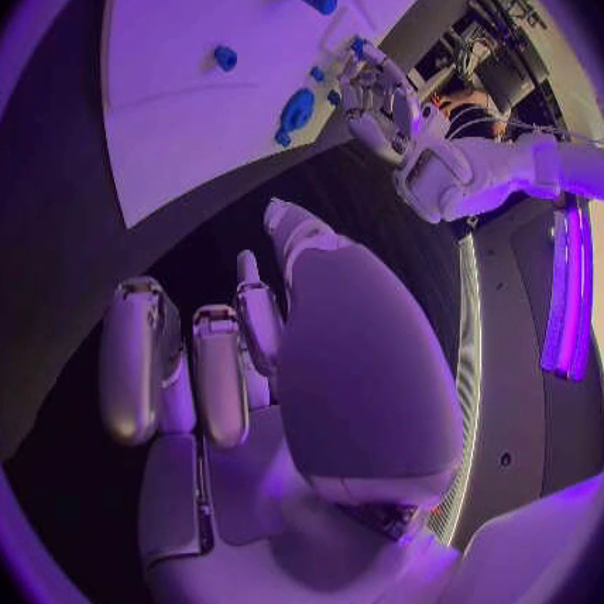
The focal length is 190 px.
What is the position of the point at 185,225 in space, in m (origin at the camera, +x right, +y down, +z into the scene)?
(-0.181, -0.095, 0.253)

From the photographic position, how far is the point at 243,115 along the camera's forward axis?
16.7 cm

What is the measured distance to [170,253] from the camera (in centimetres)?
26.5

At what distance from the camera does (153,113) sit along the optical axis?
86mm

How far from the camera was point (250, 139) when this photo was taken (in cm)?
21.3

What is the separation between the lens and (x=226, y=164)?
216mm

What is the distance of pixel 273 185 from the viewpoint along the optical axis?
406 mm

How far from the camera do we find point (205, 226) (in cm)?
30.6

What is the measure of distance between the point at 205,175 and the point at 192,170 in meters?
0.027

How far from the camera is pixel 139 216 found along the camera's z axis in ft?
0.486

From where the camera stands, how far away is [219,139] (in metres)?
0.169

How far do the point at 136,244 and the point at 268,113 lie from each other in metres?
0.216

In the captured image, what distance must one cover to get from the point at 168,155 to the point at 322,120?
1.047 ft

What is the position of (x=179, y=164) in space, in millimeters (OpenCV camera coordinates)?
(-125, -112, 150)

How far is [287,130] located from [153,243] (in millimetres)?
236

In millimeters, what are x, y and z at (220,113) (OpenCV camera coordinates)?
(-80, -148, 141)
